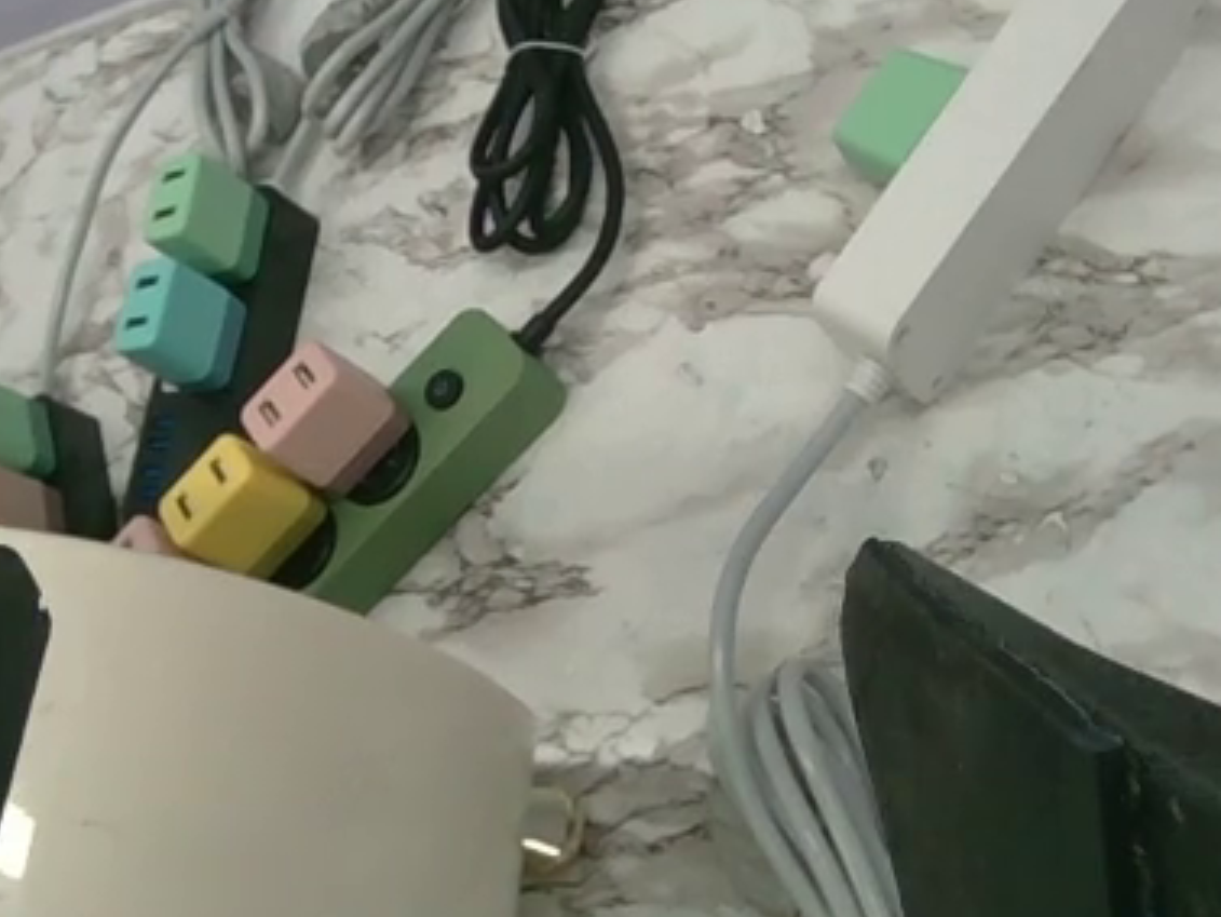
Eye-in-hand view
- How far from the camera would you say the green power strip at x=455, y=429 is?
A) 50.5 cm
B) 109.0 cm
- A
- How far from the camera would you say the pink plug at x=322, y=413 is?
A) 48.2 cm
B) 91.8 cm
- A
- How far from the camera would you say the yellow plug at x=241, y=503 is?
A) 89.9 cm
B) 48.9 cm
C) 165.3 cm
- B
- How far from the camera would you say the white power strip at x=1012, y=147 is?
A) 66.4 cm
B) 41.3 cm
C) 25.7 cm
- B
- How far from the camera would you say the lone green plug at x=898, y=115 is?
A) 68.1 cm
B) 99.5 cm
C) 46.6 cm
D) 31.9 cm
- C
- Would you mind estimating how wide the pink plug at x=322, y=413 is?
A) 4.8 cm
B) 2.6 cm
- A
